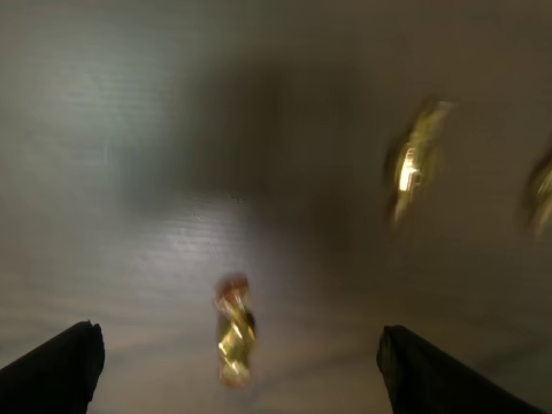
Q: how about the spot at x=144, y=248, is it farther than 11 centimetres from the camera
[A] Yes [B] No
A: A
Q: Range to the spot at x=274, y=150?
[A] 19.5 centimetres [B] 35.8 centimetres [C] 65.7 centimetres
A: A
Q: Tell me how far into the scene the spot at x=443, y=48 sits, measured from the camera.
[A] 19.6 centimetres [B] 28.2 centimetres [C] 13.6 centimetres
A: A
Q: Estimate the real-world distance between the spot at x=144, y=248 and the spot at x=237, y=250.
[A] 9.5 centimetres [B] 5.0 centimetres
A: B
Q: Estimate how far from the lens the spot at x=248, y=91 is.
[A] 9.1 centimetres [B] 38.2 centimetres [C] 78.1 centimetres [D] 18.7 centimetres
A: D
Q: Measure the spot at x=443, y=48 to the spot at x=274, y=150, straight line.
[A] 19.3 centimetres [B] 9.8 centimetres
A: B
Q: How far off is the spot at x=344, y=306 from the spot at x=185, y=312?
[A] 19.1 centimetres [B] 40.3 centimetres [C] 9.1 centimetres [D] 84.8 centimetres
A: C
